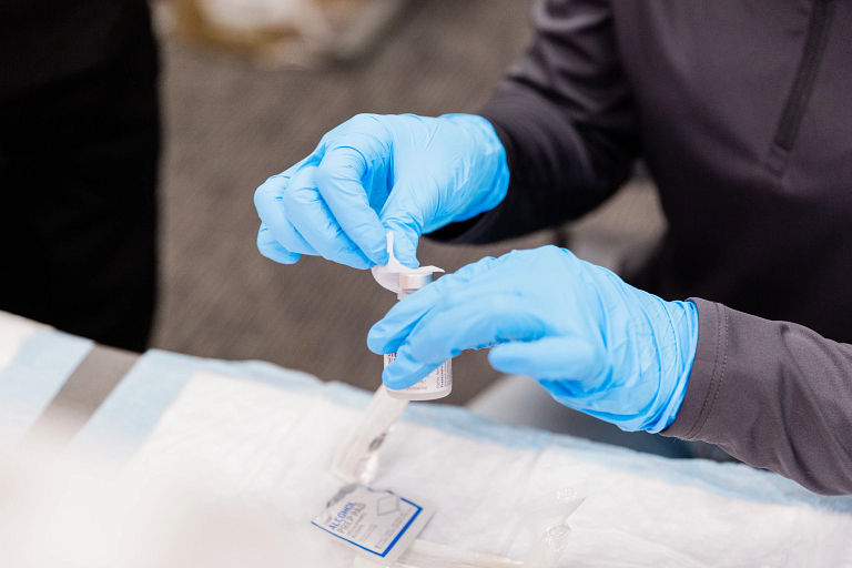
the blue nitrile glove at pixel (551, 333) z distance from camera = 44.1 centimeters
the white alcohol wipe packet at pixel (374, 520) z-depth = 50.3 centimeters
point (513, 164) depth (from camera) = 59.9 centimeters
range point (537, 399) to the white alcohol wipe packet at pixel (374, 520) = 18.8 centimeters
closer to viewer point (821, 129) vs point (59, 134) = point (821, 129)
